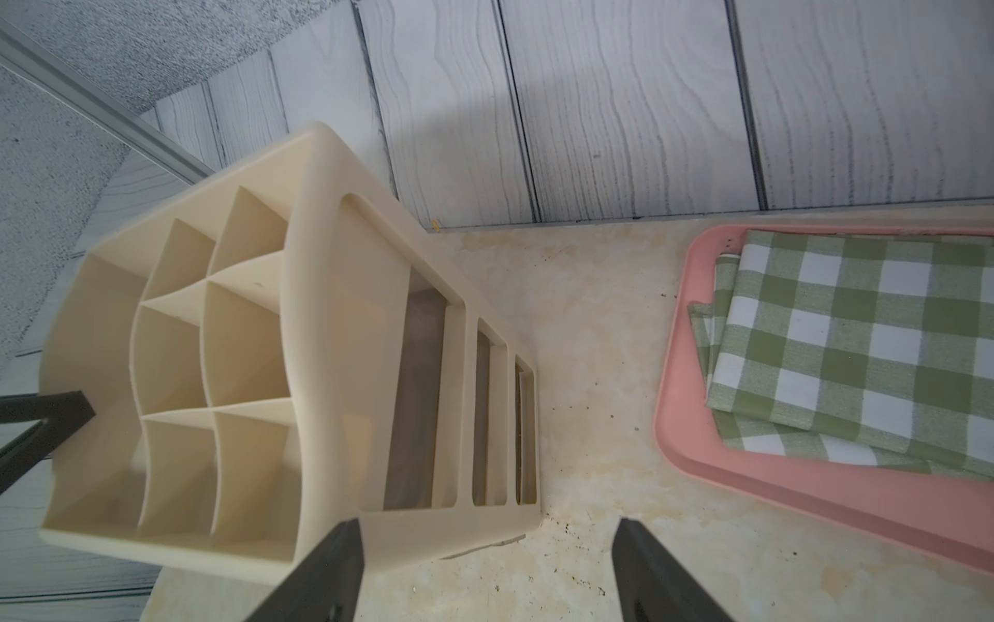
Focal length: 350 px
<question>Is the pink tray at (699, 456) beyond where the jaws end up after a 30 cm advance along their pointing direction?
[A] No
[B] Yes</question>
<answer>A</answer>
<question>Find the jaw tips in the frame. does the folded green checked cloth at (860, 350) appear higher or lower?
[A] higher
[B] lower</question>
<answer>A</answer>
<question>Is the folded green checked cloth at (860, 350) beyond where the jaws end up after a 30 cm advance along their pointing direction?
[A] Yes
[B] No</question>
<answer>B</answer>
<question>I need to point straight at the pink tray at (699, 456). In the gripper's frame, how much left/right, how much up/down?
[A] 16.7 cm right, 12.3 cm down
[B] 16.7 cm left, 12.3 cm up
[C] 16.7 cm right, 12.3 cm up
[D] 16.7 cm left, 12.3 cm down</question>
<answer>A</answer>
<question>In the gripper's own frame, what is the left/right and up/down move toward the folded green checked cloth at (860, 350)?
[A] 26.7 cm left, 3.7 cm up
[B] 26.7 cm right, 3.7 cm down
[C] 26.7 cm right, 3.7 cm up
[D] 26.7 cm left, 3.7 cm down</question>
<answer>B</answer>
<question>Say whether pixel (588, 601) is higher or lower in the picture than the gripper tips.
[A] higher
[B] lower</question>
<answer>B</answer>
